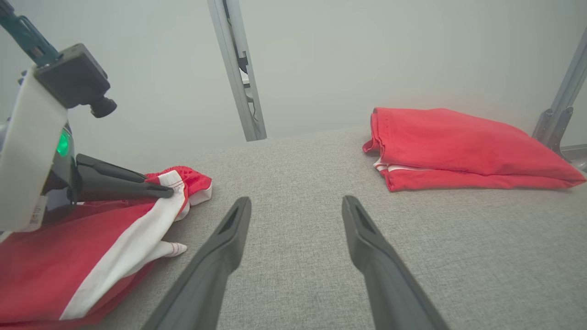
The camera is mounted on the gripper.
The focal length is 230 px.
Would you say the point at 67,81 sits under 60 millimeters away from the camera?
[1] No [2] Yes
[1] No
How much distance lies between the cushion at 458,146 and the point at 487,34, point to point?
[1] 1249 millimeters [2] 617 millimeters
[2] 617 millimeters
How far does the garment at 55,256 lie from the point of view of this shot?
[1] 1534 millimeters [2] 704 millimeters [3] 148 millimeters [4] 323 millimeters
[3] 148 millimeters
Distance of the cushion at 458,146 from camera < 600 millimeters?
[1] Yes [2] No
[1] Yes
